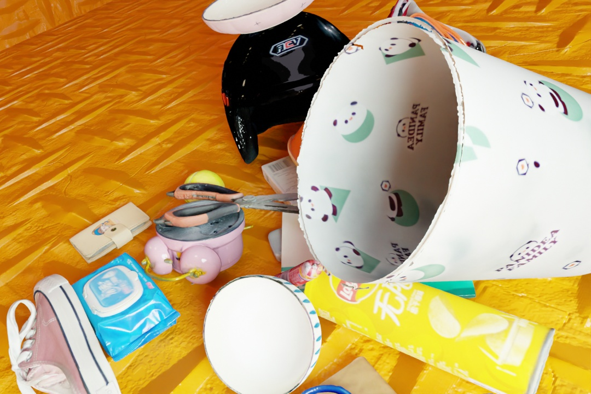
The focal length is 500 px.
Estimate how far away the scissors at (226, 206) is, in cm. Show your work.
Edge pixels: (165, 213), (299, 212)
Physical size across the line of sight ≈ 17.7 cm
Apparent size = √((299 - 165)² + (213 - 212)²) = 134 px
Distance from the camera = focal length × physical size / apparent size = 500 × 17.7 / 134 = 66.0 cm
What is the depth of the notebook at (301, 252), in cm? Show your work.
Edge pixels: (280, 253), (472, 282)
Physical size across the line of sight ≈ 23.1 cm
Apparent size = √((472 - 280)² + (282 - 253)²) = 194 px
Distance from the camera = focal length × physical size / apparent size = 500 × 23.1 / 194 = 59.5 cm
